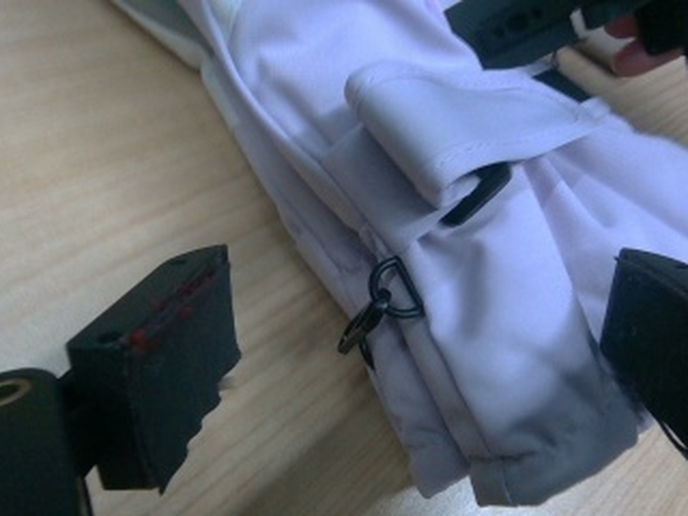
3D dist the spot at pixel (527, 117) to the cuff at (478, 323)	50 millimetres.
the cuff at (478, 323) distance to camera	90 millimetres.
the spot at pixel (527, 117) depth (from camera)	105 millimetres.
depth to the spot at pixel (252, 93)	134 millimetres.
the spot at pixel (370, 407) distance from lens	124 millimetres.
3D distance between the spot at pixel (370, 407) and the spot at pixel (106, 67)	136 millimetres.
